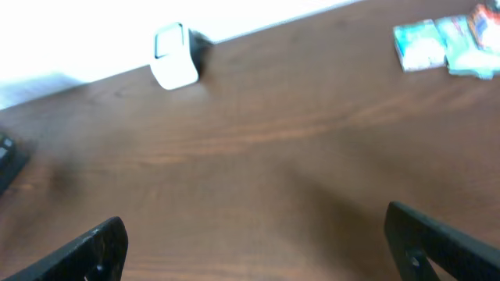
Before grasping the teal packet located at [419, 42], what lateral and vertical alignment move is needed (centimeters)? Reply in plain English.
You'd go 24.4 centimeters to the right and 4.8 centimeters up.
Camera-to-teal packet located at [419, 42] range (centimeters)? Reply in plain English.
Its depth is about 36.1 centimeters.
